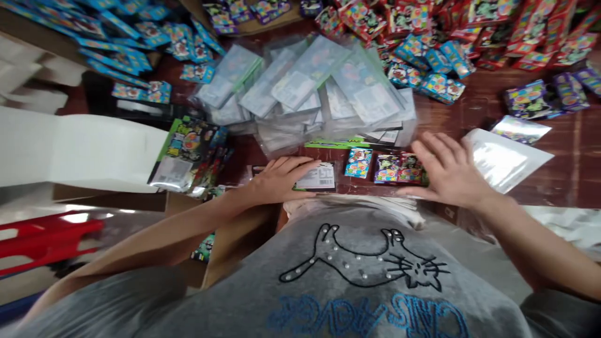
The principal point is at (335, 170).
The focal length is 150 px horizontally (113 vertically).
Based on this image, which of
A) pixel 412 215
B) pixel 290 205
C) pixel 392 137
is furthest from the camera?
pixel 290 205

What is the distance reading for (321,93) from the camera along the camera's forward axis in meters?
0.308

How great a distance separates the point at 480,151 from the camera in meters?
0.291

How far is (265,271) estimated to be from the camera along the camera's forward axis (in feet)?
0.498

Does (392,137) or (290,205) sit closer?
(392,137)

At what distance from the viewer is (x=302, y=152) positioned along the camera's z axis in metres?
0.347

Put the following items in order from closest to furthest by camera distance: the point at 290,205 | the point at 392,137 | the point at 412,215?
the point at 392,137
the point at 412,215
the point at 290,205

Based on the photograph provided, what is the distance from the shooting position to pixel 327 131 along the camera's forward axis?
32.5 cm

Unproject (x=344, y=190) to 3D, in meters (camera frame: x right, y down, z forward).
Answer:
(0.021, 0.058, 0.338)

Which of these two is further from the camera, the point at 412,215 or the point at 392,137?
the point at 412,215

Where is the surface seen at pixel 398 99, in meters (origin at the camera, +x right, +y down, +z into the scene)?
(0.121, -0.181, 0.289)

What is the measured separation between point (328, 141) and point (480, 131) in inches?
11.44

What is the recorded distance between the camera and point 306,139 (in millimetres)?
341

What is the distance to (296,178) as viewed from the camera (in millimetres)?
294

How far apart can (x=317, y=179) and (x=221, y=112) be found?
1.037 ft

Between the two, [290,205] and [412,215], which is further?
[290,205]

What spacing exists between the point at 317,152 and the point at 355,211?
0.184 m

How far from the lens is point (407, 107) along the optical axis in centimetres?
29.6

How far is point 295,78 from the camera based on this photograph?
30.8 centimetres

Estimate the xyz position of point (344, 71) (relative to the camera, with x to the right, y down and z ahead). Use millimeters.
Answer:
(17, -257, 297)

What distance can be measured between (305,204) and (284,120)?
0.842 ft

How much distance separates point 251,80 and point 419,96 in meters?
0.370

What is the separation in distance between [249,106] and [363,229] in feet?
1.319
